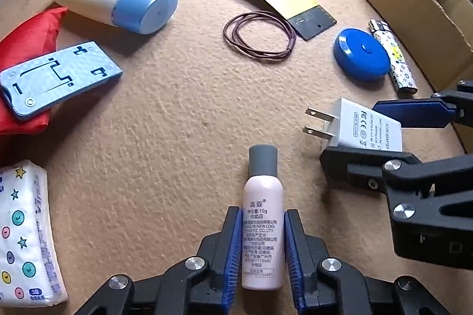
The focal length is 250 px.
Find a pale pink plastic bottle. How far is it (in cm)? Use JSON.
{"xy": [263, 230], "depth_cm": 10.7}
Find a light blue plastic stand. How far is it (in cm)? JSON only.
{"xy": [58, 77], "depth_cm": 9.9}
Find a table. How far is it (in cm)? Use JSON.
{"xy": [178, 122], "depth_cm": 13.9}
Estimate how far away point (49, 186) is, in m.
0.107
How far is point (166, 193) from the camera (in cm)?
12.4
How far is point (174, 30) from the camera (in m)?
0.163
